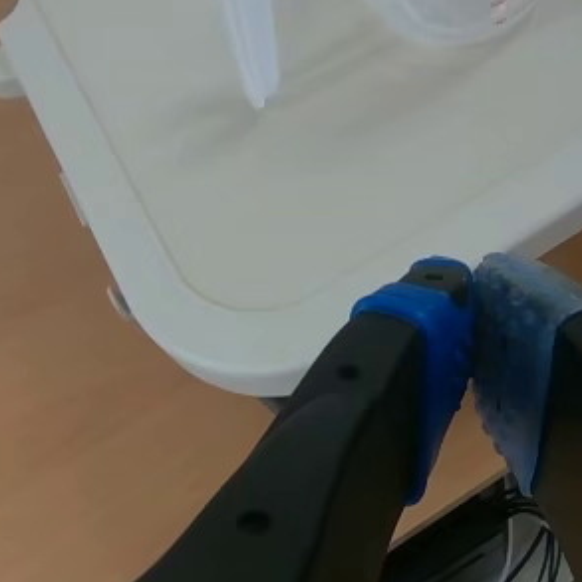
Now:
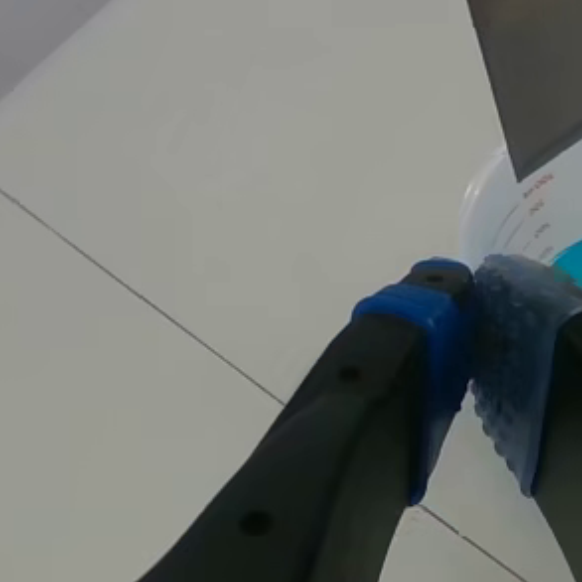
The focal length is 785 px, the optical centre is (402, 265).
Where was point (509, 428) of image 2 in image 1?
on the gripper
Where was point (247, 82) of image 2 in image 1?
out of view
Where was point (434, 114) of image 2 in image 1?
out of view
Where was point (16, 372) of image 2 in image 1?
out of view
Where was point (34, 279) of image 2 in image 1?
out of view
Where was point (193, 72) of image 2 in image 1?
out of view
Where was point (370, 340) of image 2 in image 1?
on the gripper
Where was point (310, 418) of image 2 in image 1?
on the gripper
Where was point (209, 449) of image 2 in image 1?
out of view
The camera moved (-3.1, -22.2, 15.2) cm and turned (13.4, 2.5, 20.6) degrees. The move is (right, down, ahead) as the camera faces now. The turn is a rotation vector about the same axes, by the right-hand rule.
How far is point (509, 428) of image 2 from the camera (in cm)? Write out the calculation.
Same point in image 1: it moves with the camera, so can't triangulate
Depth ≈ 10.8 cm
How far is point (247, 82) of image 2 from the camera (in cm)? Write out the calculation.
Same point in image 1: out of view, so can't triangulate
Depth ≈ 40.1 cm
